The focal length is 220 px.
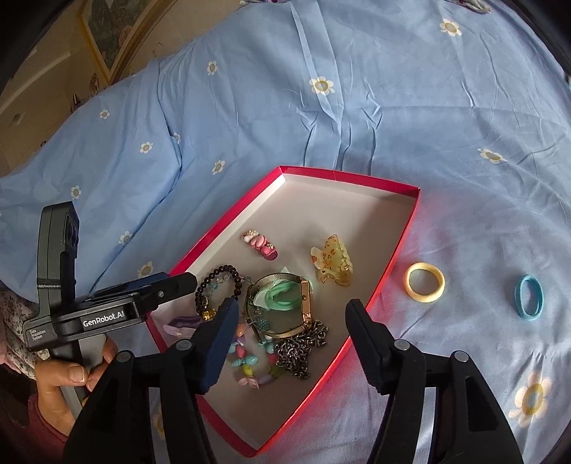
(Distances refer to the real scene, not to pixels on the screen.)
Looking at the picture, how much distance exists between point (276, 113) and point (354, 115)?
0.563 feet

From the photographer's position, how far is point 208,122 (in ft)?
1.738

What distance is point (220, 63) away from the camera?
1.325 feet

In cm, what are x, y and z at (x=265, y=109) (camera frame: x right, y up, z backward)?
(-5.5, 30.3, -42.2)

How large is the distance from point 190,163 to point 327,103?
48.0 cm

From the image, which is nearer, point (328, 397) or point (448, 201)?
point (328, 397)

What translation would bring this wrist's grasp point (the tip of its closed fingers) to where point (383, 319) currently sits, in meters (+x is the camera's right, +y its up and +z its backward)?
(0.072, -0.023, -0.026)

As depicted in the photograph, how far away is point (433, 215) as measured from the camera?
0.656 feet

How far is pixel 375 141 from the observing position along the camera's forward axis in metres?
0.320

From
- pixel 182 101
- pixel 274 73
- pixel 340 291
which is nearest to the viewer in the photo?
pixel 340 291

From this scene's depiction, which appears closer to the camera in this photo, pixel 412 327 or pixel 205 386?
pixel 205 386

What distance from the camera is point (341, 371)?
13.9cm

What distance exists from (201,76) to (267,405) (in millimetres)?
720

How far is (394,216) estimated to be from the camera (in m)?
0.219

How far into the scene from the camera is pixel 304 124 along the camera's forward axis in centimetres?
39.4

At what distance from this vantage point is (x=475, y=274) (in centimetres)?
13.9

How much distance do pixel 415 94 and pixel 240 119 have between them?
397 mm

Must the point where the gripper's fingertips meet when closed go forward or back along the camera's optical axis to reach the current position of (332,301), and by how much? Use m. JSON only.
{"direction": "forward", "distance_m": 0.055}

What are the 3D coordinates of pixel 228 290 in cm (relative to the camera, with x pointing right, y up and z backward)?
(-6.7, -4.9, -23.0)

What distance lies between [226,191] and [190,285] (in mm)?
302

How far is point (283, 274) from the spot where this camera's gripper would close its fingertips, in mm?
65

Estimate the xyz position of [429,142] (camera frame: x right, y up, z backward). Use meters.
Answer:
(0.219, 0.161, -0.266)

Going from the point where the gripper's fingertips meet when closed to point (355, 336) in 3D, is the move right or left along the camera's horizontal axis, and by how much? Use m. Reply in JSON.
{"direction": "right", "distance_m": 0.027}

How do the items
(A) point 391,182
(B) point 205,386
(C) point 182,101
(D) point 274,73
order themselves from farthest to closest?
(C) point 182,101
(D) point 274,73
(A) point 391,182
(B) point 205,386

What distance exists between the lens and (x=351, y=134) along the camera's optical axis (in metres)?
0.357

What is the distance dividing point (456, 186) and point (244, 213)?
0.278 meters
